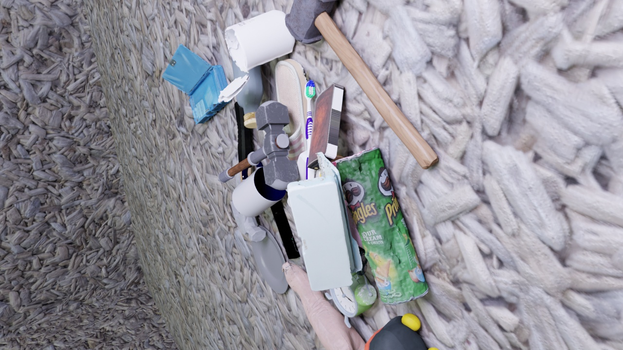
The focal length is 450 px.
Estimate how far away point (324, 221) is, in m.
0.611
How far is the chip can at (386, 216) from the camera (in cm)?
64.7
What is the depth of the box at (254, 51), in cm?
75.1
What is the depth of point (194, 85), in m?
1.088
